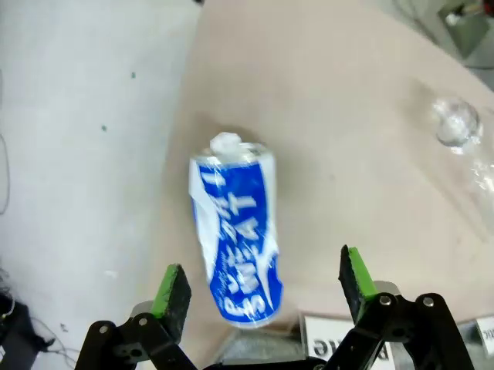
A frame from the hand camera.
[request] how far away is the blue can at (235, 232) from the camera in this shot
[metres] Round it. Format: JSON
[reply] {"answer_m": 0.17}
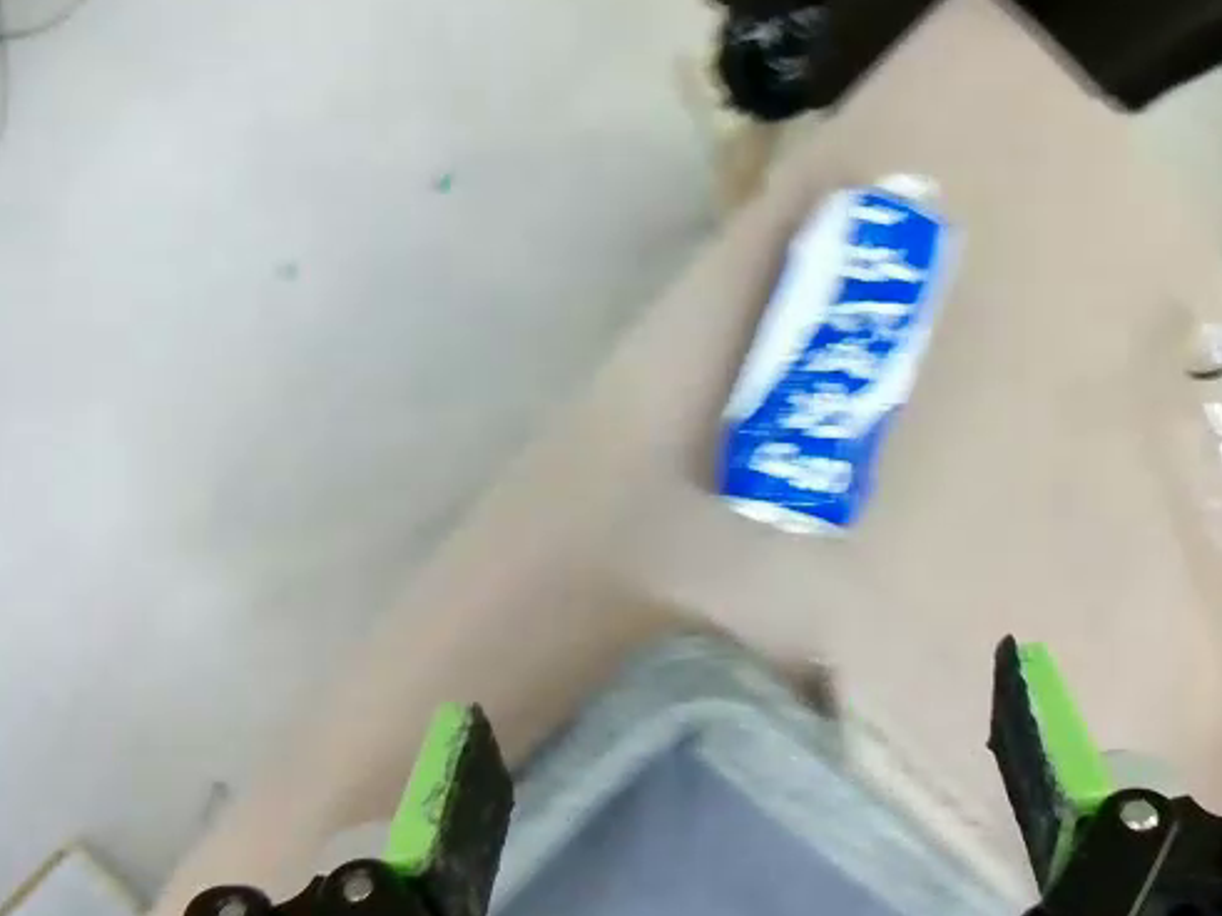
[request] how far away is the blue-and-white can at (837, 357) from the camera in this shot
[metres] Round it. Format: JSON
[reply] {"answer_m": 0.32}
